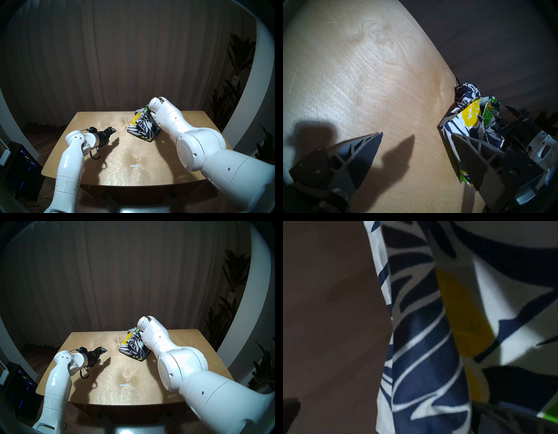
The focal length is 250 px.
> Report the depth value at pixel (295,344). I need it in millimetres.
Somewhere near 657 mm.
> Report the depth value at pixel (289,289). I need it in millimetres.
Somewhere near 660 mm.
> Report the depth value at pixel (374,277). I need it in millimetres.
Somewhere near 828 mm.
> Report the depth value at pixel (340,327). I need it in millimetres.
Somewhere near 741 mm.
